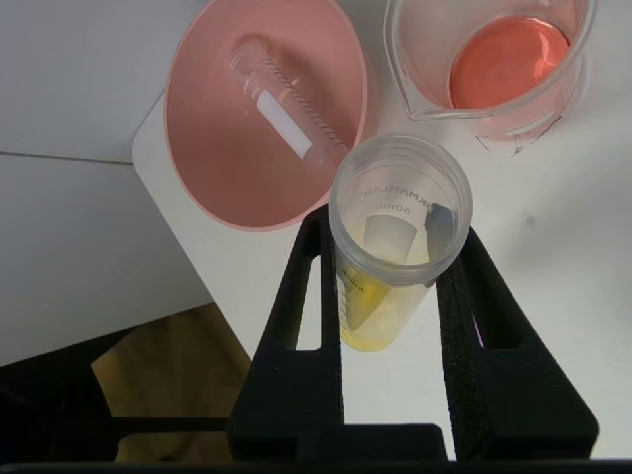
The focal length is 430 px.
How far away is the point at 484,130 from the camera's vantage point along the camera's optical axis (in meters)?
0.238

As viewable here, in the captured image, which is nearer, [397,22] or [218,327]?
[397,22]

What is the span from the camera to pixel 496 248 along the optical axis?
262 millimetres

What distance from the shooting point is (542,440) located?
61 millimetres

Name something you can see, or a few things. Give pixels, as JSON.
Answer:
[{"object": "emptied clear tube", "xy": [284, 109]}]

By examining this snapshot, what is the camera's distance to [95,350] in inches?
38.80

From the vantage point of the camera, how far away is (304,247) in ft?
0.373

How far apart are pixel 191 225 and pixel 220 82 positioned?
14.1 centimetres

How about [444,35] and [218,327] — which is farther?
[218,327]

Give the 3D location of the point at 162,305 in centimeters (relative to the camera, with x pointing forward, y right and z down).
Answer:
(82.0, -28.6, 12.8)

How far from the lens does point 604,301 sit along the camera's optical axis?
0.233m

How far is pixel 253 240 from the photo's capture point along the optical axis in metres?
0.362

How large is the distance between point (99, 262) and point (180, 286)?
24.4cm

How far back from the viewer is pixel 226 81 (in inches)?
12.26

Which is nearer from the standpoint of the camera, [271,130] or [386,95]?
[386,95]

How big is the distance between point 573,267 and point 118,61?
36.3cm

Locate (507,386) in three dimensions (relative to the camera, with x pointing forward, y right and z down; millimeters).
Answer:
(69, 32, 25)

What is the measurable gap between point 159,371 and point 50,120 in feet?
5.049
